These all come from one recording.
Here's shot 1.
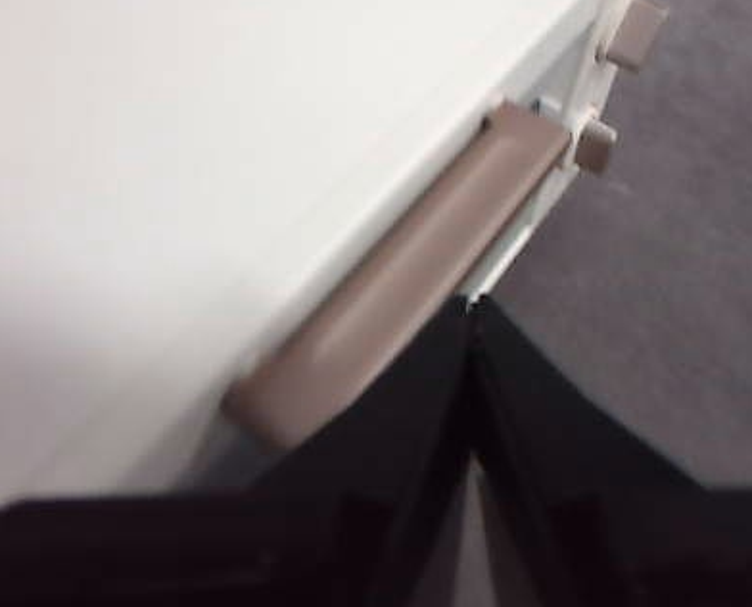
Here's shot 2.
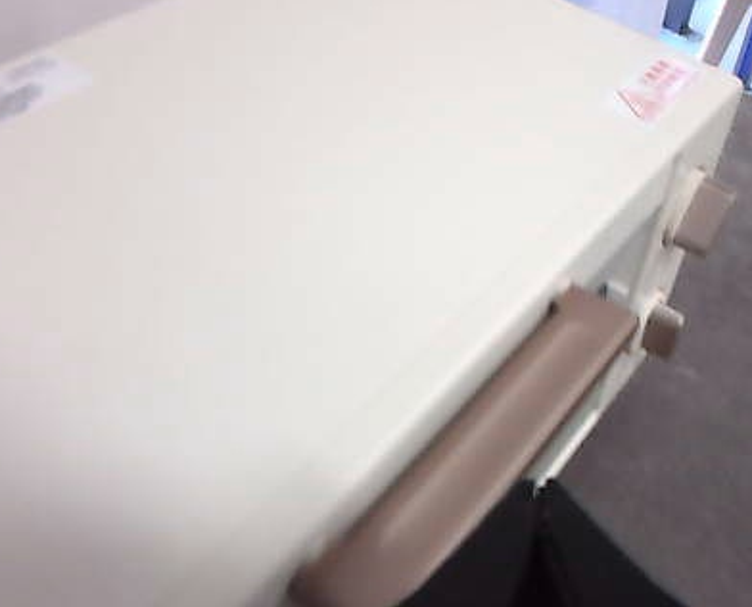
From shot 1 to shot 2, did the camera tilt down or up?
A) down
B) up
B

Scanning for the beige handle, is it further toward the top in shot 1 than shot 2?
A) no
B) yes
B

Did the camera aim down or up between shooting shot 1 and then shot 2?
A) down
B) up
B

